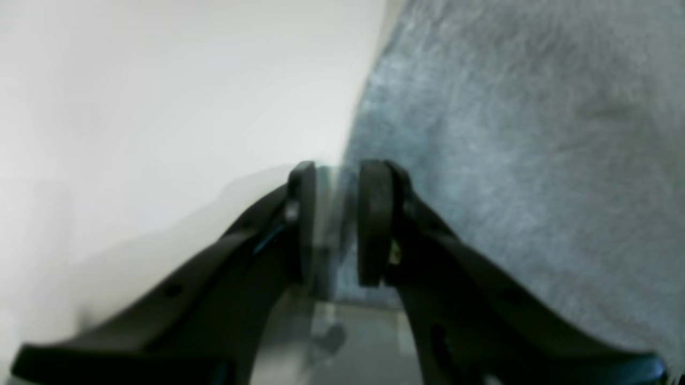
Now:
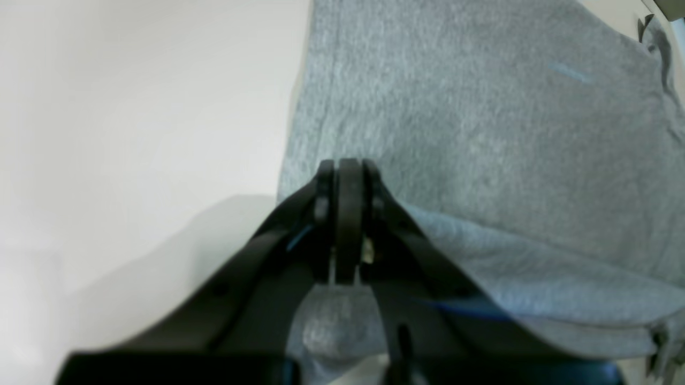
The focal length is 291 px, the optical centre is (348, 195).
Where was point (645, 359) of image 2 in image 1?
out of view
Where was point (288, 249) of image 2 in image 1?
on the gripper
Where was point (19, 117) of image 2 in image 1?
out of view
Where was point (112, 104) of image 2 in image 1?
out of view
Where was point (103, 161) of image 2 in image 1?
out of view
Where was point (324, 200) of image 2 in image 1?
on the gripper
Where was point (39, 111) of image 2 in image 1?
out of view
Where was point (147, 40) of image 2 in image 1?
out of view
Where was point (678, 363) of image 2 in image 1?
out of view
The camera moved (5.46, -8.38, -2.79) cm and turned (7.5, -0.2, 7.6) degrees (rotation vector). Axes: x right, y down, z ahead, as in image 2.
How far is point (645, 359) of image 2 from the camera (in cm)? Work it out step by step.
Same point in image 1: out of view, so can't triangulate
Estimated depth ≈ 26.5 cm
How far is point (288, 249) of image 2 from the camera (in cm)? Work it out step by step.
Same point in image 1: it moves with the camera, so can't triangulate
Estimated depth ≈ 8.0 cm
